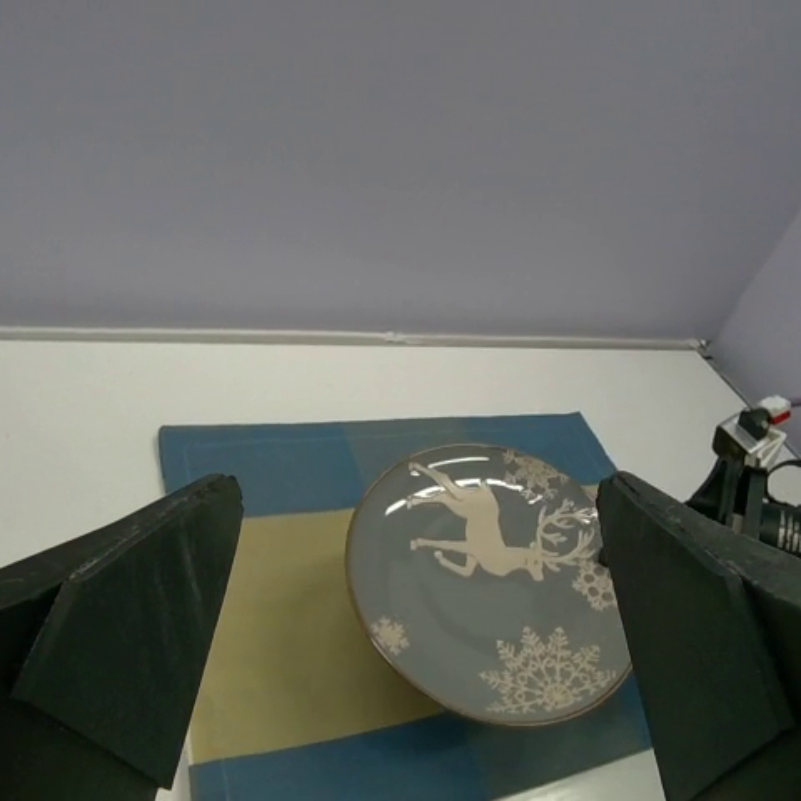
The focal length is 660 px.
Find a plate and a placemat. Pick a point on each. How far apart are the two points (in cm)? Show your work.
Plate: at (483, 596), depth ≈ 44.7 cm
Placemat: at (304, 716), depth ≈ 44.1 cm
Offset in the image plane ≈ 14.6 cm
Depth offset = 44.7 − 44.1 = 0.6 cm
Distance = √(offset in the image plane² + depth offset²) = √(14.6² + 0.6²) = 14.6 cm
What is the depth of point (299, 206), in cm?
67.3
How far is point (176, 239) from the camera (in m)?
0.65
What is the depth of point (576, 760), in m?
0.47
